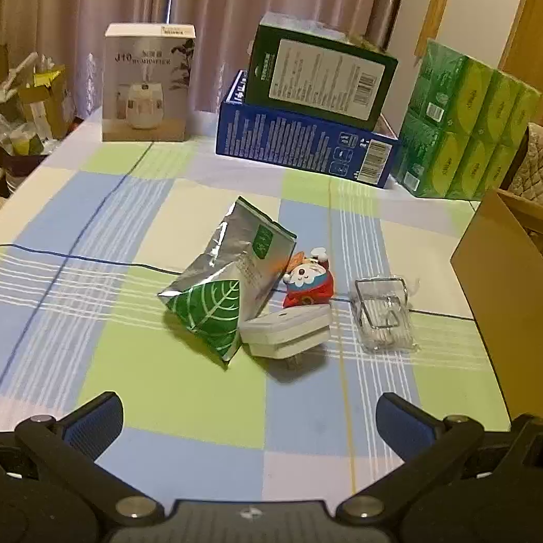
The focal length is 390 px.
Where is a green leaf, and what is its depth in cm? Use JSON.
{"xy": [207, 309], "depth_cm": 33.1}
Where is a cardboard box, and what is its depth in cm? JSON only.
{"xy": [259, 133], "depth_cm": 54.8}
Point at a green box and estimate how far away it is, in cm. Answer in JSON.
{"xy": [308, 67], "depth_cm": 47.0}
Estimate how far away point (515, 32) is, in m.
0.498
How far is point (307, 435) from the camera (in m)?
0.294
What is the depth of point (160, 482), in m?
0.248
